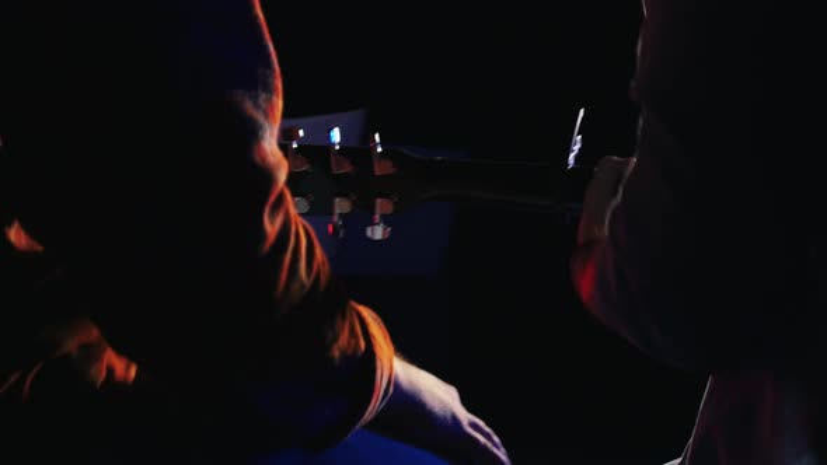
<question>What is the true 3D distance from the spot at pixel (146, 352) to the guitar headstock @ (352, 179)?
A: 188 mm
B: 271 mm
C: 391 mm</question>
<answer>C</answer>
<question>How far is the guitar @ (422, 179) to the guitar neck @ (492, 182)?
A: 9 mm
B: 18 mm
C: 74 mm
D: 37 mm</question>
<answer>C</answer>
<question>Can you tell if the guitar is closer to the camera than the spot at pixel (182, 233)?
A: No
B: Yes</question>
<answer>A</answer>
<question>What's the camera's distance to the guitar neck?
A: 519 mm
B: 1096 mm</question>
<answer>B</answer>
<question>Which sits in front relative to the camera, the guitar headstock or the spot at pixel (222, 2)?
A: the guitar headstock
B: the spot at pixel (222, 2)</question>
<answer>B</answer>
